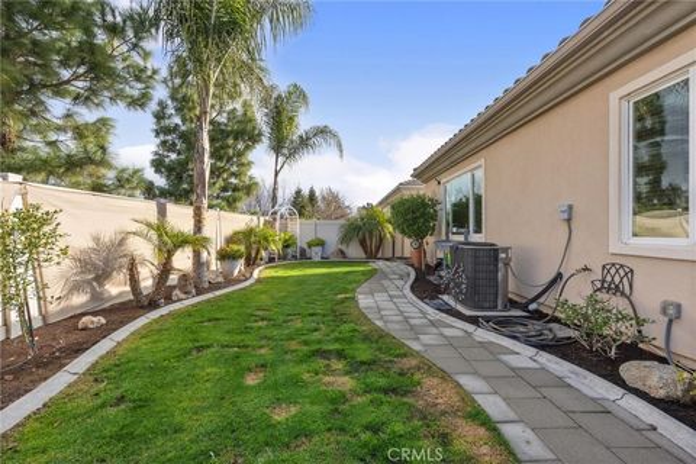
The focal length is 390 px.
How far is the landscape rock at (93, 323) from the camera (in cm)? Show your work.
Endpoints: (77, 324), (106, 320)
True span ~ 36.1 cm
Span in pixels = sqrt((106 - 77)**2 + (324 - 320)**2) = 29 px
Distance = focal length * true span / span in pixels = 390 * 36.1 / 29 = 485.5 cm
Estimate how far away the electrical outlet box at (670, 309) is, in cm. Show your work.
Endpoints: (660, 309), (682, 309)
True span ~ 18.2 cm
Span in pixels = 682 - 660 = 22 px
Distance = focal length * true span / span in pixels = 390 * 18.2 / 22 = 322.6 cm
